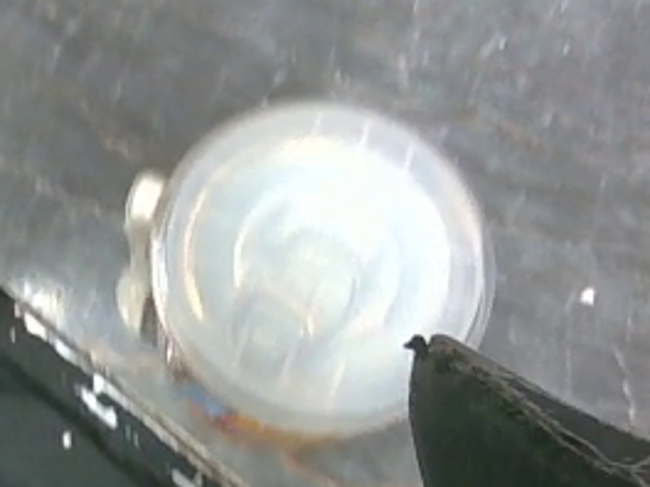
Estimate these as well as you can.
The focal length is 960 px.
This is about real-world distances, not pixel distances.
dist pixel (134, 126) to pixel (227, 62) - 4 cm
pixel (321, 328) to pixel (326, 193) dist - 3 cm
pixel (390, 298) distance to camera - 19 cm
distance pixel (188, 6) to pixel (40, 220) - 10 cm
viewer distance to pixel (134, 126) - 34 cm
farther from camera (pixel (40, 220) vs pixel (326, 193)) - pixel (40, 220)
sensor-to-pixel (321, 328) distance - 18 cm
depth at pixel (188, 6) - 35 cm
